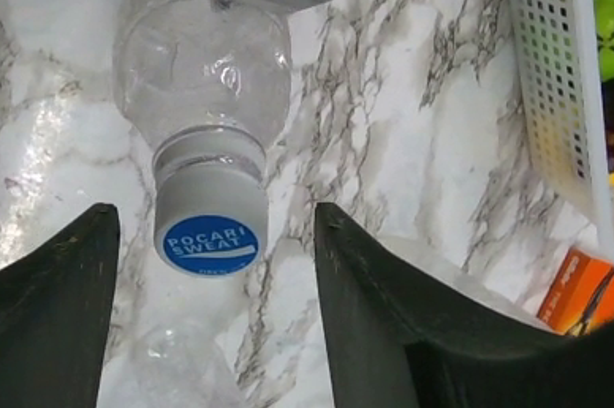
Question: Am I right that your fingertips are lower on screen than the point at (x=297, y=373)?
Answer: no

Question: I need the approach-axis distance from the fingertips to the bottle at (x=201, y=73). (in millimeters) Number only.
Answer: 44

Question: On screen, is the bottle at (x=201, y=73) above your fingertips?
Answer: yes

